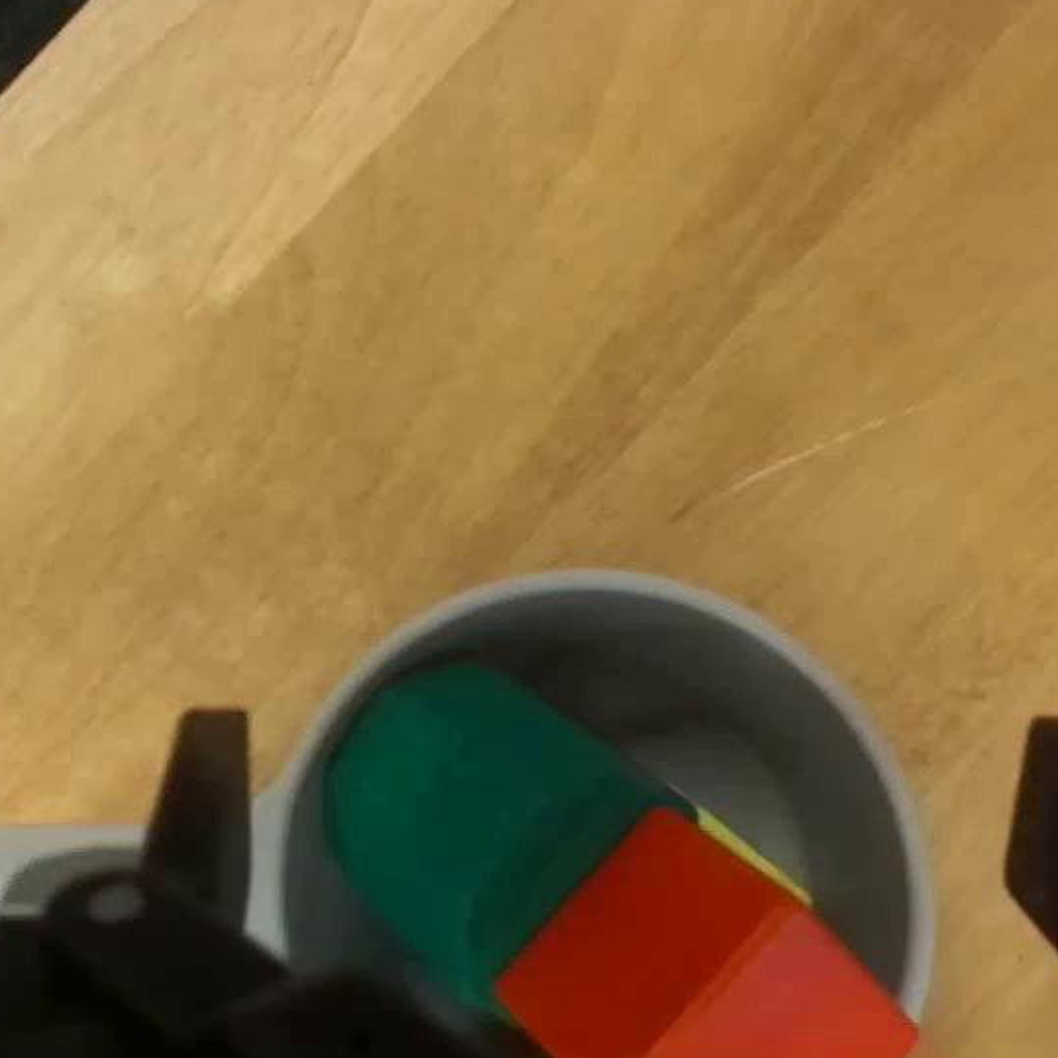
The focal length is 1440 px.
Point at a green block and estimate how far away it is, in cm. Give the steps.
Pixel: (487, 797)
Edge pixels: (377, 915), (566, 718)
Size in pixels = √((566 − 377)² + (915 − 718)²) = 273 px
Actual size ≈ 3.6 cm
Depth = focal length × actual size ÷ size in pixels = 1440 × 3.6 ÷ 273 = 19.0 cm
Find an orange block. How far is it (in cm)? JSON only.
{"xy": [680, 974], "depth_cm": 15.8}
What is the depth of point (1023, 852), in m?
0.158
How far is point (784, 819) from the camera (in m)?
0.232
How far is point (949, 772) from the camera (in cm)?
23.8
